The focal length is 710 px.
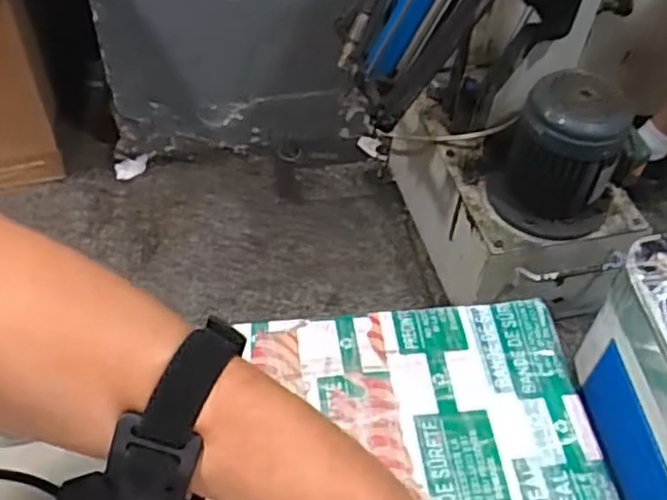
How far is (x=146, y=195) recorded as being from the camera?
1605 mm

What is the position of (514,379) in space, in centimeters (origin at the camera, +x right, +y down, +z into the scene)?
(13.3, 9.6, 52.3)

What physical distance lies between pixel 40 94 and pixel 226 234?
476mm

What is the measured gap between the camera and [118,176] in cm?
161.2

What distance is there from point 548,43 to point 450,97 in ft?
0.92

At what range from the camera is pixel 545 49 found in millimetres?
1180

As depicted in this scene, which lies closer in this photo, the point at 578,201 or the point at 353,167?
the point at 578,201

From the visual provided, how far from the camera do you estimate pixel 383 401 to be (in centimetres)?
50.8

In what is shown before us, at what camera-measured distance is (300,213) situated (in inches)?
62.57

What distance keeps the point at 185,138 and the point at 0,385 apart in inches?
54.94

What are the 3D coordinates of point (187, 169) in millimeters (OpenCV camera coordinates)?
(-334, -184, 1627)

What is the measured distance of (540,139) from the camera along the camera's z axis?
1.11m

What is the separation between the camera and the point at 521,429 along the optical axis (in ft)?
1.63

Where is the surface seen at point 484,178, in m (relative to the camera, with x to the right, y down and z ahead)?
(0.271, -0.128, 1.275)

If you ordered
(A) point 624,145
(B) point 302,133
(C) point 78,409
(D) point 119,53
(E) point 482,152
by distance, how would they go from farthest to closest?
(B) point 302,133, (D) point 119,53, (E) point 482,152, (A) point 624,145, (C) point 78,409

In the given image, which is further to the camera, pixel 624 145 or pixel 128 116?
pixel 128 116

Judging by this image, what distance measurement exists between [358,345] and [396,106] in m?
0.62

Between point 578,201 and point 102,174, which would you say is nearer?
point 578,201

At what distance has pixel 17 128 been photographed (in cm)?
148.0

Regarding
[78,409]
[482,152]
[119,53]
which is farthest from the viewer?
[119,53]

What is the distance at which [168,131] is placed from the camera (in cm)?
161.7

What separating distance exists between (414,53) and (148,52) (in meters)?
0.60

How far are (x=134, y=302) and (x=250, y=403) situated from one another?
2.59 inches
